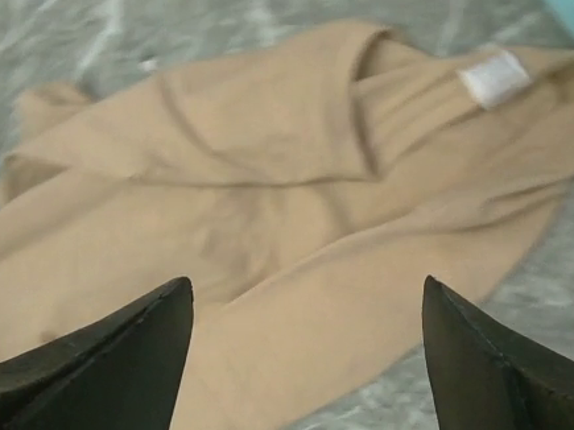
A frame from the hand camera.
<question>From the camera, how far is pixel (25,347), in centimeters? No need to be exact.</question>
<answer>41 cm</answer>
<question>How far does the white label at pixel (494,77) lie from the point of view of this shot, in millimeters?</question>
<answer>311 mm</answer>
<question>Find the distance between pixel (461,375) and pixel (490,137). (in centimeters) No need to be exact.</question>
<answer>25 cm</answer>
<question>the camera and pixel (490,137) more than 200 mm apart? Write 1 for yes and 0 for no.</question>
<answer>1</answer>
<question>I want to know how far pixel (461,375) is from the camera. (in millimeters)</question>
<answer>102 mm</answer>
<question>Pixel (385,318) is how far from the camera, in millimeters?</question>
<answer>338 mm</answer>
